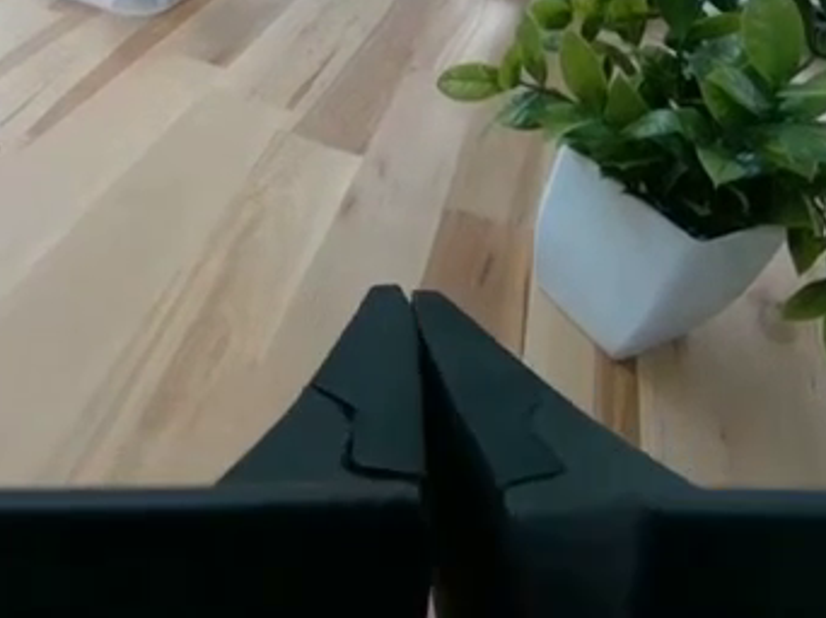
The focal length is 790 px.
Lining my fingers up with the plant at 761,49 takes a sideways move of 10.6 centimetres to the right.
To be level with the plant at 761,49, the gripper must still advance 12.3 centimetres.
